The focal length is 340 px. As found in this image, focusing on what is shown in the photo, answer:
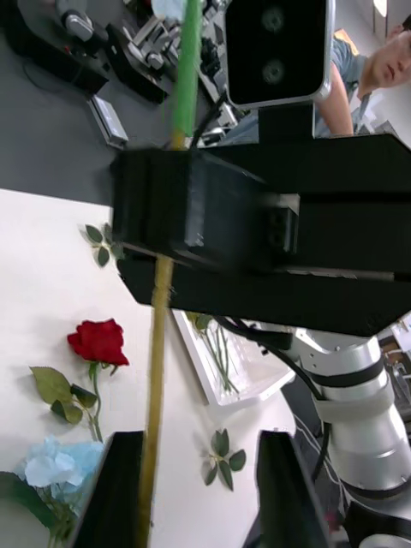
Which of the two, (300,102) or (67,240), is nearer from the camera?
(300,102)

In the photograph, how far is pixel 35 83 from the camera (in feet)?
7.066

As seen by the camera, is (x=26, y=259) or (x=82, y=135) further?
(x=82, y=135)

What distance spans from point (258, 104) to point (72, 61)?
2.758m

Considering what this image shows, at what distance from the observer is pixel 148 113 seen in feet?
11.595

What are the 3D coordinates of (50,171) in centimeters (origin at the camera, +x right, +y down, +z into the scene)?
(-85.5, -57.2, 186.0)

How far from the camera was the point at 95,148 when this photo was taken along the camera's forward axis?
236.5cm

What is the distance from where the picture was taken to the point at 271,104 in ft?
0.480

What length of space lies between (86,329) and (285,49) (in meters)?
0.465

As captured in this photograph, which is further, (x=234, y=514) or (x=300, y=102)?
(x=234, y=514)

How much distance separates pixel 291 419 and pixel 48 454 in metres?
0.822

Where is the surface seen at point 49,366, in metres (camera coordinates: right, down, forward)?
(-0.218, 0.131, 0.472)

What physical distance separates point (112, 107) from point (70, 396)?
2.822 meters

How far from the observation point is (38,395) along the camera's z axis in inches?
17.39

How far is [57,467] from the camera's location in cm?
35.2

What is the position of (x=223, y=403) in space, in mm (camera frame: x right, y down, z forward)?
(40, 266, 686)

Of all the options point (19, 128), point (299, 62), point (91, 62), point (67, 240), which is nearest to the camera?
point (299, 62)

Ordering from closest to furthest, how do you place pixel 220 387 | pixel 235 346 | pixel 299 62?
1. pixel 299 62
2. pixel 220 387
3. pixel 235 346

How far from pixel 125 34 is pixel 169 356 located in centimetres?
421.1

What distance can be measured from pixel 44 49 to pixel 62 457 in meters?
2.606

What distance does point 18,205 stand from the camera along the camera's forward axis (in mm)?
571

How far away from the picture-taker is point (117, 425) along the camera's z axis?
1.698 feet

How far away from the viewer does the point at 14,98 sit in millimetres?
1913
